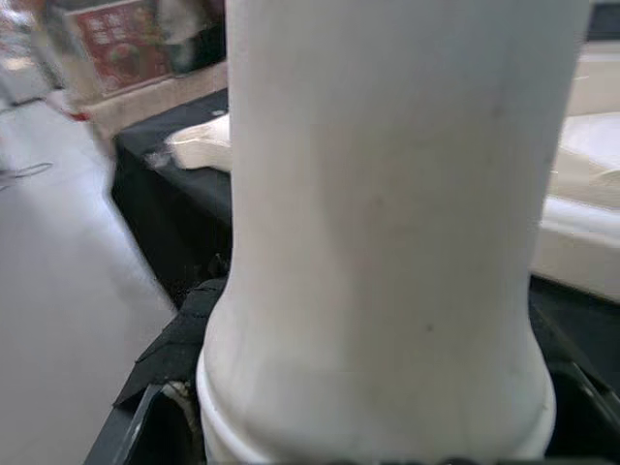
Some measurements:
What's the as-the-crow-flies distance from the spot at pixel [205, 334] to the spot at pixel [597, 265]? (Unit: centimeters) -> Approximately 20.1 centimeters.
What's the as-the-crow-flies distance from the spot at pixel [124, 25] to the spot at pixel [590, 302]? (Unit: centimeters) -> Approximately 105.2 centimeters.
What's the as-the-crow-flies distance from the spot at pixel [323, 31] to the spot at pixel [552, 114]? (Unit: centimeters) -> Approximately 3.1 centimeters.
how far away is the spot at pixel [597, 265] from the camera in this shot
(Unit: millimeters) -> Approximately 194 millimeters.
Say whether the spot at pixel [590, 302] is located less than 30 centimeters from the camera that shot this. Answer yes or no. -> Yes.
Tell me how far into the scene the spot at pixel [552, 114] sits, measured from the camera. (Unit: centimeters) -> Approximately 5.0 centimeters.
